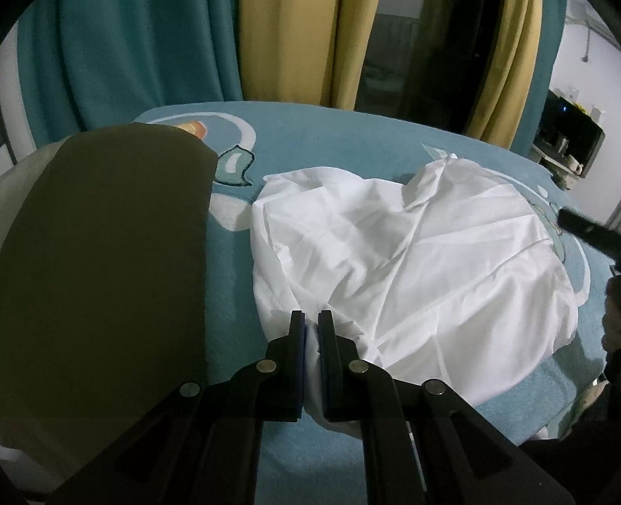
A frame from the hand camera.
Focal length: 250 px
Does the blue blanket near [333, 149] lie farther from the camera than the surface at [497, 157]? Answer yes or no.
Answer:
No.
In terms of distance from the camera, does the surface at [311, 87] exceed the surface at [480, 337]? Answer yes or no.
Answer:
Yes.
At what distance from the camera does the surface at [419, 366] appear? In centimetres, please. A rough figure will do. Digits only.
Answer:
13
Please report the distance between the lens and the surface at [337, 139]. In centimetres, please. A rough figure will do. Digits only.
Answer:
35
Of the two, the surface at [244, 171] and the surface at [399, 406], which one is farther back?
Answer:
surface at [244, 171]
